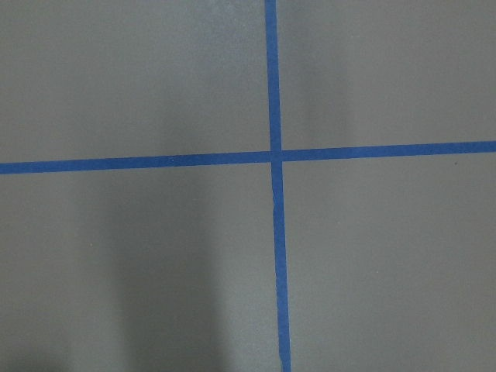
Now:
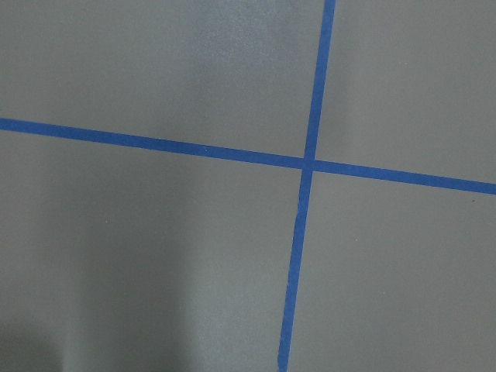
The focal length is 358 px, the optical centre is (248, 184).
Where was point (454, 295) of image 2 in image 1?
[452, 263]
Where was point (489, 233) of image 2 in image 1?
[479, 194]
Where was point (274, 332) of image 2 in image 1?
[271, 326]
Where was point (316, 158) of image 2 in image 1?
[283, 148]
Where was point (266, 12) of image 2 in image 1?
[208, 15]
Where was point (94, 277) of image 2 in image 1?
[90, 298]
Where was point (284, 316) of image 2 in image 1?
[279, 310]
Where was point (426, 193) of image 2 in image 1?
[404, 163]
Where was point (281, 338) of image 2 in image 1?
[279, 332]
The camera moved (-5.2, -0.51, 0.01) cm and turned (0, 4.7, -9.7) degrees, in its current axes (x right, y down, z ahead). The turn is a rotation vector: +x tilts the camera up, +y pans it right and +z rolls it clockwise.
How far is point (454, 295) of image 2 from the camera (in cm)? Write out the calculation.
Match in image 1: (452, 263)
Lens distortion: small
With the camera's turn undone = (452, 263) rotated by (0, -4.7, 9.7) degrees = (400, 289)
Parallax in x = 400 - 454 = -54 px
Pixels from centre = 400 - 248 = 152 px
Depth = (focal length * move right - pixels from centre * move ahead) / parallax = (358 * (-5.2) - 152 * 0.01) / (-54) = (-1861.6 - 1.52) / (-54) = -1863.12 / (-54) = 34.5 cm
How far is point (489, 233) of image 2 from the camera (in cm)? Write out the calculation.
Match in image 1: (479, 194)
Lens distortion: small
With the camera's turn undone = (479, 194) rotated by (0, -4.7, 9.7) degrees = (435, 228)
Parallax in x = 435 - 489 = -54 px
Pixels from centre = 435 - 248 = 187 px
Depth = (focal length * move right - pixels from centre * move ahead) / parallax = (358 * (-5.2) - 187 * 0.01) / (-54) = (-1861.6 - 1.87) / (-54) = -1863.47 / (-54) = 34.5 cm
